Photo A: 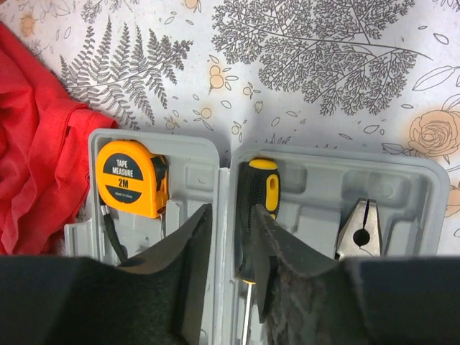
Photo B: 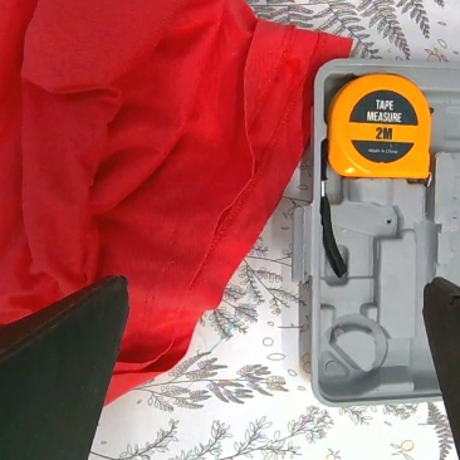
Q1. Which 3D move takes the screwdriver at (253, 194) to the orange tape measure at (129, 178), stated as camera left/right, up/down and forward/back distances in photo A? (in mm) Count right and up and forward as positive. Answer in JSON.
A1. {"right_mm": -92, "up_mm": 9, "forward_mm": 39}

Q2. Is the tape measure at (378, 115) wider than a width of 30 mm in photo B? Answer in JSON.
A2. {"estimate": true}

